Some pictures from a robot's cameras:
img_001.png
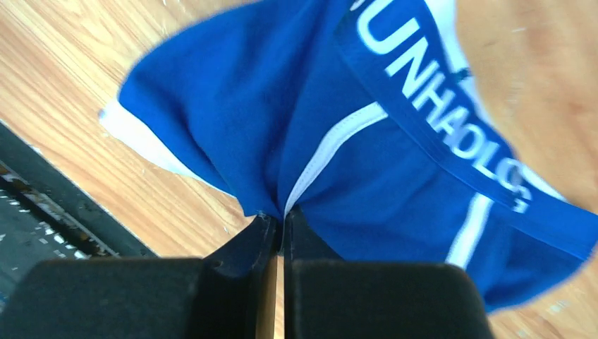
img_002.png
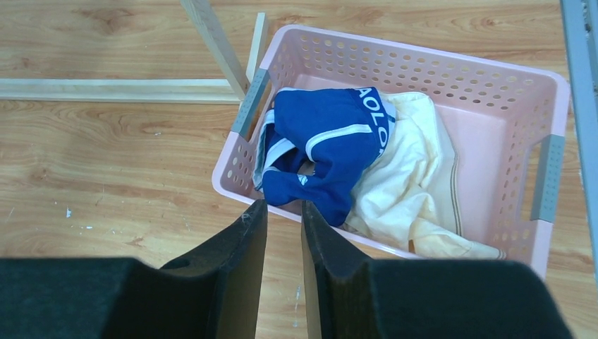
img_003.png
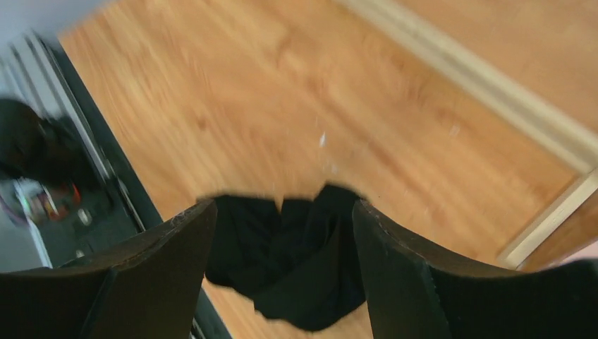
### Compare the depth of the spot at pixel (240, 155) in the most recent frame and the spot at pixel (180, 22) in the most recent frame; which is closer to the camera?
the spot at pixel (240, 155) in the most recent frame

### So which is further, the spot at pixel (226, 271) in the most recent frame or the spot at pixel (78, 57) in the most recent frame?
the spot at pixel (78, 57) in the most recent frame

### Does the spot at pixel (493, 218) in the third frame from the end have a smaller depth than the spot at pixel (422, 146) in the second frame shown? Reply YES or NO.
YES

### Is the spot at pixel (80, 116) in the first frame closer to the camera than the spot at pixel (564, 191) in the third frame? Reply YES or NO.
YES

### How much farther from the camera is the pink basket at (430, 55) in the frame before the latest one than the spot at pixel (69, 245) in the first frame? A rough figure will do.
11 cm

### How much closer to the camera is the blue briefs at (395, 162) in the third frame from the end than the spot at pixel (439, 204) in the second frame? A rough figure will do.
16 cm

